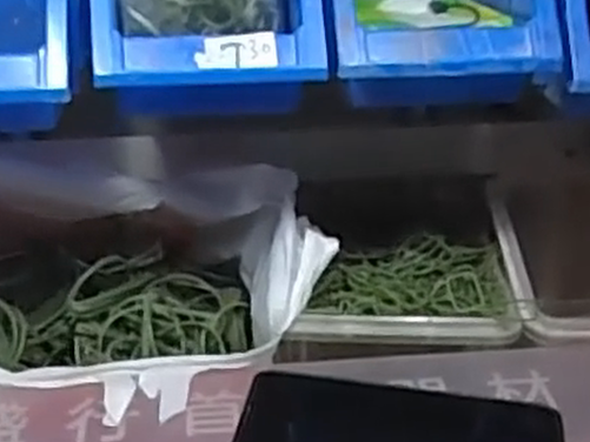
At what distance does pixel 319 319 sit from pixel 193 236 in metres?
0.16

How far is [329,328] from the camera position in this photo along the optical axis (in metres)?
0.54

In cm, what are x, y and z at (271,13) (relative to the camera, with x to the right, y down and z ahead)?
(-1.3, -11.3, 49.7)

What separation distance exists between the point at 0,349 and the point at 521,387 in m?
0.33

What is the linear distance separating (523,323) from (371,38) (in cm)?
19.2

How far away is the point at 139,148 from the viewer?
647 mm

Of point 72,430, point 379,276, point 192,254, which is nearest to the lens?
point 72,430

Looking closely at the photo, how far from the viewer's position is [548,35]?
0.49m

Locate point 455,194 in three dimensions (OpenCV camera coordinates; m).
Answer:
(0.123, -0.020, 0.705)

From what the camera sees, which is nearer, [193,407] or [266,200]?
[193,407]

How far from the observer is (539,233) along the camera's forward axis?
0.73 metres

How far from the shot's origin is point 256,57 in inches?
18.75

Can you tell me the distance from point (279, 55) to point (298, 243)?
0.438 ft

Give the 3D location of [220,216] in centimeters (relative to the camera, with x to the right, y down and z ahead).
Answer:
(-5.0, -0.3, 60.5)

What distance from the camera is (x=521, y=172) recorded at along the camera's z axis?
0.71 m

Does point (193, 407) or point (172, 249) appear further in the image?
point (172, 249)

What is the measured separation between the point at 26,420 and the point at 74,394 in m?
0.03

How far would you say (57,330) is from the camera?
602 millimetres

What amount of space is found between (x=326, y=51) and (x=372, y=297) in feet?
0.55

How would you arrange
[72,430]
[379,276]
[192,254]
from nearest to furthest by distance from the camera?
[72,430]
[379,276]
[192,254]

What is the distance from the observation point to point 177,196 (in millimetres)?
613

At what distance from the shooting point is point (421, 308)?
564mm

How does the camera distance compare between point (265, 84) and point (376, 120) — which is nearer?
point (265, 84)
